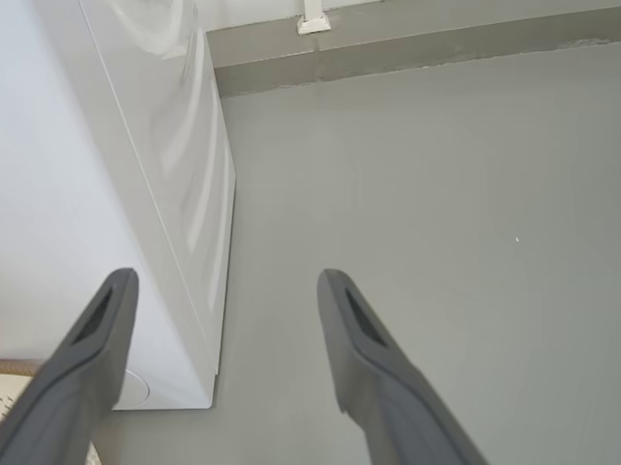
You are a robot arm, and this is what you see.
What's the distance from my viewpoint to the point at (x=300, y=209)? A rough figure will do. approx. 75 centimetres
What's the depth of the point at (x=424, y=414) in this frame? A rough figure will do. approx. 8 centimetres
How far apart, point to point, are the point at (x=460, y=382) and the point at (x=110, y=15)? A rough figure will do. approx. 48 centimetres
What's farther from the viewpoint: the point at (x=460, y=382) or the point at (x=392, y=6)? the point at (x=392, y=6)
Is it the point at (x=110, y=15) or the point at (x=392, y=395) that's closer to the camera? the point at (x=392, y=395)
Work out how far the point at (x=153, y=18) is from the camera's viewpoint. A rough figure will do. approx. 39 centimetres
